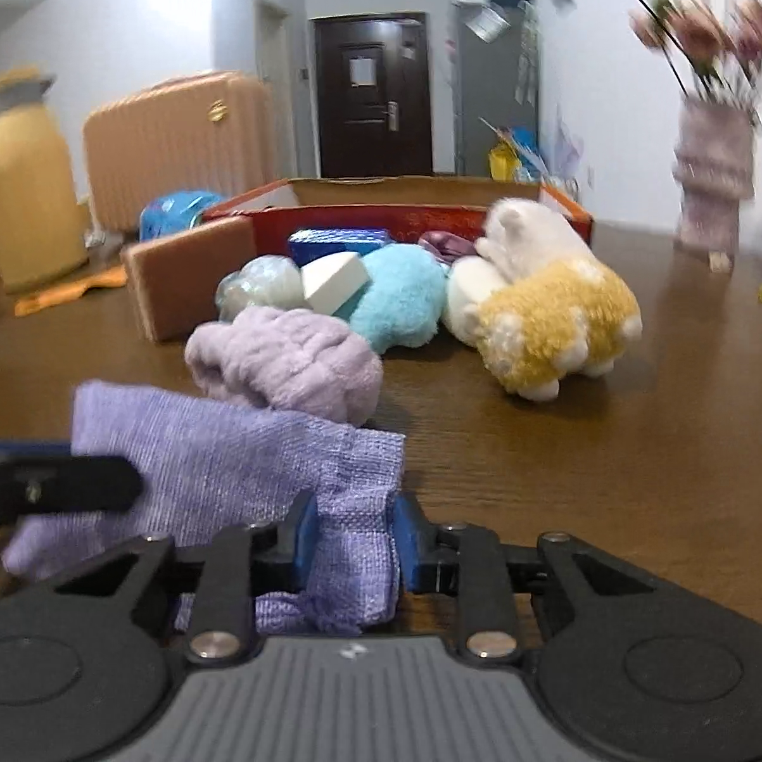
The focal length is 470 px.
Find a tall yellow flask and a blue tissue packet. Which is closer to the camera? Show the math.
Tall yellow flask: at (28, 185), depth ≈ 46.3 cm
Blue tissue packet: at (306, 246), depth ≈ 32.7 cm
Compare the depths: 32.7 < 46.3
Closer to the camera: blue tissue packet
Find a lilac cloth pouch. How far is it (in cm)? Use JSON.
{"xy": [215, 465], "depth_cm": 14.7}
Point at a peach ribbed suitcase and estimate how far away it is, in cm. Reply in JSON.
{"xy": [197, 131], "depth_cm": 57.4}
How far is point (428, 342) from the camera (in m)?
0.296
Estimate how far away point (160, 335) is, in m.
0.315
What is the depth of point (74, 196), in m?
0.537
